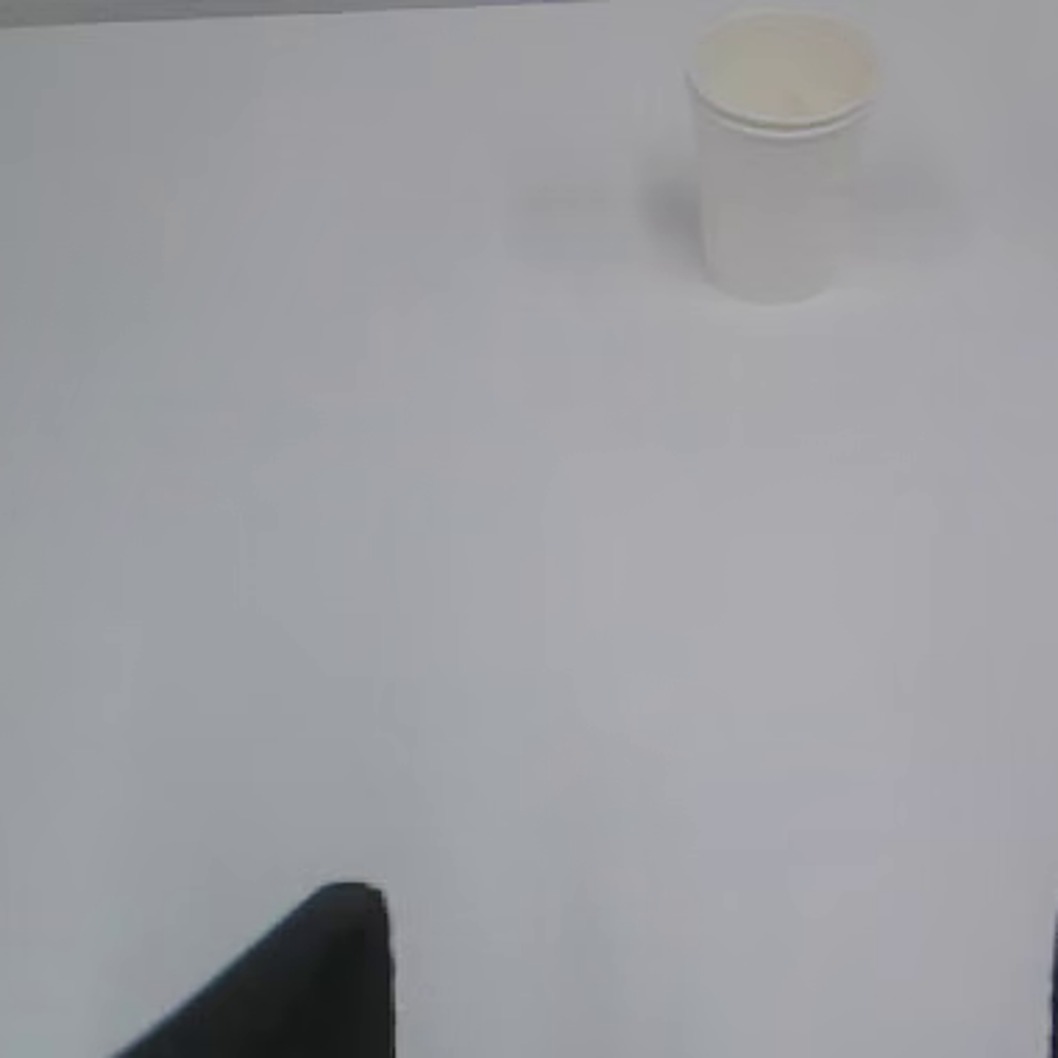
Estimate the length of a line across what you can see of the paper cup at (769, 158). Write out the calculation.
True span ≈ 5.7 cm
Opposite edges: (700, 158), (856, 158)
Apparent span = 856 - 700 = 156 px
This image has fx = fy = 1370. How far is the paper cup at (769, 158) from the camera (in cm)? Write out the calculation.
Distance from the camera = focal length × true span / apparent span = 1370 × 5.7 / 156 = 50.1 cm
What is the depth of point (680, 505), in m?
0.484
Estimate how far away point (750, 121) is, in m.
0.482
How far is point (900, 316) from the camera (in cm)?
54.9
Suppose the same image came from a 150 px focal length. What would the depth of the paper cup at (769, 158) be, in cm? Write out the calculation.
Distance from the camera = focal length × true span / apparent span = 150 × 5.7 / 156 = 5.5 cm
